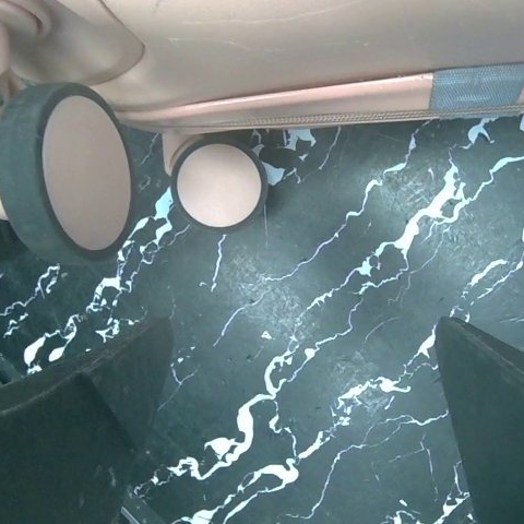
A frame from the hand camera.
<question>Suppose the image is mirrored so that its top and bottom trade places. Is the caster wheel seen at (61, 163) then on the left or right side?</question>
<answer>left</answer>
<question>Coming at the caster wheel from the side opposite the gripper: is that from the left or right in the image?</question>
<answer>left</answer>
